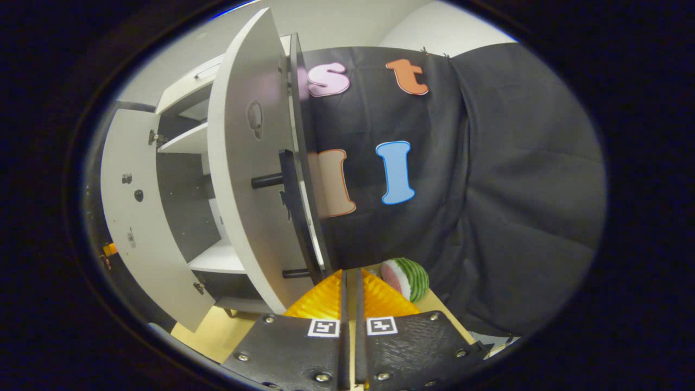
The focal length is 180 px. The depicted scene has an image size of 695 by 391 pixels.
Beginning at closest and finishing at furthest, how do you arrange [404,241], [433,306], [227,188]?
[227,188], [433,306], [404,241]

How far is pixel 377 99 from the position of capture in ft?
1.71

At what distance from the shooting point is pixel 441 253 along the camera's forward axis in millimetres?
652

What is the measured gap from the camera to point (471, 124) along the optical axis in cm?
49.3

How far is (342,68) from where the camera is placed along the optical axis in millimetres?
500

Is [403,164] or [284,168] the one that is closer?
[284,168]

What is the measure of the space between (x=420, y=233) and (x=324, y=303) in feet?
1.94

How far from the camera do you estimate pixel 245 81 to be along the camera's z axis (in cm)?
7.8

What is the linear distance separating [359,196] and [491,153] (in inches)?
19.77

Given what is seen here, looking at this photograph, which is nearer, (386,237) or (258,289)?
(258,289)

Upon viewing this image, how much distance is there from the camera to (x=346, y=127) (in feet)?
1.76

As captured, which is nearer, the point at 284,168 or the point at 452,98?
the point at 284,168

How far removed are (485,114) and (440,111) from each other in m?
0.18

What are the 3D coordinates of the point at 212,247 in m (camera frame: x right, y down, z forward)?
(-0.445, 0.177, 0.421)

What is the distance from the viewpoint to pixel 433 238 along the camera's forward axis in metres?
0.61

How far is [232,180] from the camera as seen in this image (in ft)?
0.24

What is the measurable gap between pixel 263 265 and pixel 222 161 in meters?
0.07

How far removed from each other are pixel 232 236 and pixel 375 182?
0.52m

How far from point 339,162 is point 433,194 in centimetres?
33.7

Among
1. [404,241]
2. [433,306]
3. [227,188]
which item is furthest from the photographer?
[404,241]

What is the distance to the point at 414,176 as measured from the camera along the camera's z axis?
0.54 m

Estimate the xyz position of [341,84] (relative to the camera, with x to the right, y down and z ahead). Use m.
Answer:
(-0.029, -0.477, 0.511)

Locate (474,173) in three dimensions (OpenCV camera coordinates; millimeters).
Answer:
(462, -110, 524)
